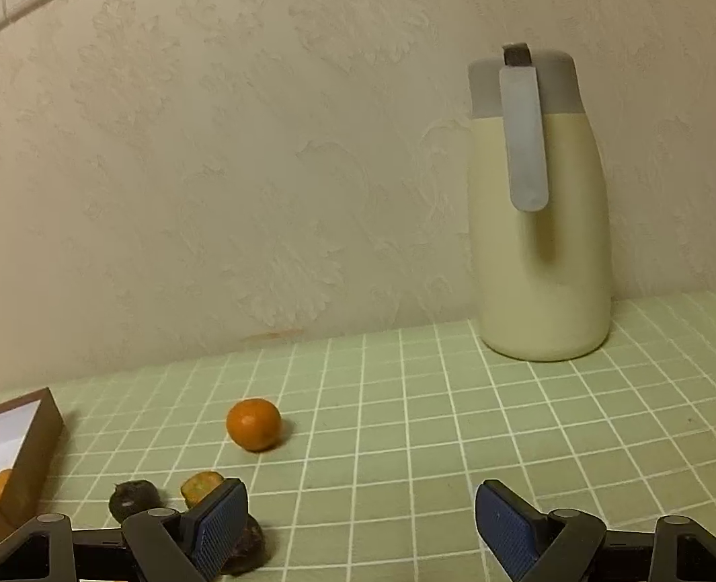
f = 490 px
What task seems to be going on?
The gripper seems to be picking up fruit from the table, perhaps to put it in the box.
Can you tell how far the surface at (593, 309) is from the camera?
Approximately 40.9 cm.
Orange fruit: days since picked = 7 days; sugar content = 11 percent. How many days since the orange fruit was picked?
The orange fruit was picked 7 days ago.
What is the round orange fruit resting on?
The round orange fruit is on the green checked tablecloth.
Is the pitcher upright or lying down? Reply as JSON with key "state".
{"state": "upright"}
